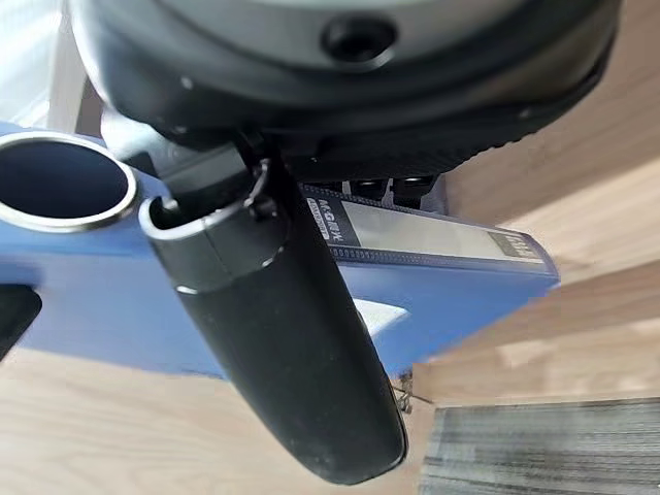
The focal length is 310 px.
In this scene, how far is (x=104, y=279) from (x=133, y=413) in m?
0.34

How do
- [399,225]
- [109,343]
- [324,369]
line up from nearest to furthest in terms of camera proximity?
[324,369]
[399,225]
[109,343]

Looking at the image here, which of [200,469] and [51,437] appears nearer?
[51,437]

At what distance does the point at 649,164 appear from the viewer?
27.4cm

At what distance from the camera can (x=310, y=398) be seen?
71 mm

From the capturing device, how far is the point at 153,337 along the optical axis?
0.16 metres

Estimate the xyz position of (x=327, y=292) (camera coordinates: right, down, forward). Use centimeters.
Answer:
(0.0, 0.7, 6.5)

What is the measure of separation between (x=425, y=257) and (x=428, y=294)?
0.080ft

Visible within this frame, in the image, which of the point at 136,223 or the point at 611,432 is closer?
the point at 136,223

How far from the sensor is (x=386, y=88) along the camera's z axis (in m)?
0.05

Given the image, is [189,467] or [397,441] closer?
[397,441]

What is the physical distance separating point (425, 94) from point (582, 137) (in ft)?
1.31

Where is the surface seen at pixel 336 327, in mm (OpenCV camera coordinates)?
(2, 15, 67)

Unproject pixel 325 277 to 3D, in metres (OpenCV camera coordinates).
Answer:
(-0.001, 0.004, 0.065)

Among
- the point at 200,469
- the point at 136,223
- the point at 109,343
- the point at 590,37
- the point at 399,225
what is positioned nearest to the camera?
the point at 590,37

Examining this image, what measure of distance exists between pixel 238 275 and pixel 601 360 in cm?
65.5

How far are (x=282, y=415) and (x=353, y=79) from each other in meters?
0.07

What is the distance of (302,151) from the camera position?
0.199ft

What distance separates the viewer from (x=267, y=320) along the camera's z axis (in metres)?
0.06

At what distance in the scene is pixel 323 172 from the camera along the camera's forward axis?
0.252 ft

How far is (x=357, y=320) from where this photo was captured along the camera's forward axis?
0.243ft

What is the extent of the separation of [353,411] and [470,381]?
67.6 centimetres

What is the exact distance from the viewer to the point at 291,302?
0.06m
